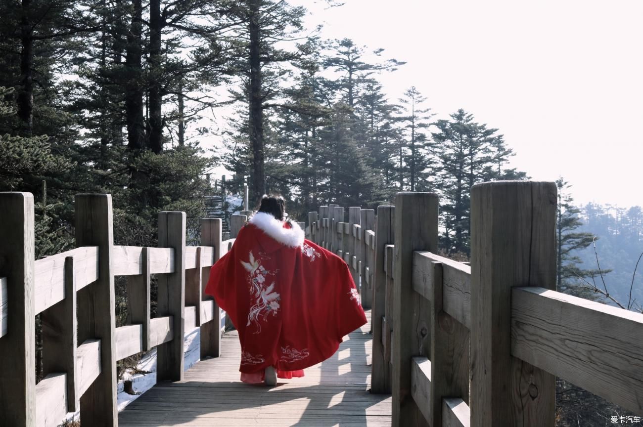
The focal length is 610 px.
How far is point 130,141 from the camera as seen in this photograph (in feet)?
52.3

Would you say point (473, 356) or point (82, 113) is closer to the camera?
point (473, 356)

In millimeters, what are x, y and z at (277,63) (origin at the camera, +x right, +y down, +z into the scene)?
(-1819, -6239, 25422)

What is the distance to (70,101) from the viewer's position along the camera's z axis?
15.6m

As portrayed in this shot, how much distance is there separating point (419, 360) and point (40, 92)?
60.1 ft

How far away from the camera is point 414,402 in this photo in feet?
10.3

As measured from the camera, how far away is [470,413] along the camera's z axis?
2.12 meters

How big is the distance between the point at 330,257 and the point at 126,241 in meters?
9.12

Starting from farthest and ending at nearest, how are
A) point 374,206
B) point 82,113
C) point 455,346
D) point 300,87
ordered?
point 374,206
point 300,87
point 82,113
point 455,346

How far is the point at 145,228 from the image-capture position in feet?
45.0

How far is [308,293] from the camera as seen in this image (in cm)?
542

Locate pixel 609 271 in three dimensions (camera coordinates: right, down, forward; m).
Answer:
(4.78, 0.96, 10.16)

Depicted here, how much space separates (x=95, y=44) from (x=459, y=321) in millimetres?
20041

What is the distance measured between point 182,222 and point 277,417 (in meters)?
1.72

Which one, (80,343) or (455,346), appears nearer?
(455,346)

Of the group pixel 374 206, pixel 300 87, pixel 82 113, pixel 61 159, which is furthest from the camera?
pixel 374 206

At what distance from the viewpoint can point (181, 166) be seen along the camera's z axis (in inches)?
598

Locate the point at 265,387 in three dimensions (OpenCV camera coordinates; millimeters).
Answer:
(-462, 1431, 5035)

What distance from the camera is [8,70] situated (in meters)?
13.8

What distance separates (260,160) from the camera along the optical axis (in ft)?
79.9

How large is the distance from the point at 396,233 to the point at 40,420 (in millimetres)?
1864

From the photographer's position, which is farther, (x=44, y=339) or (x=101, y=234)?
(x=101, y=234)

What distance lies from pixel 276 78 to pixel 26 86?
13521 millimetres
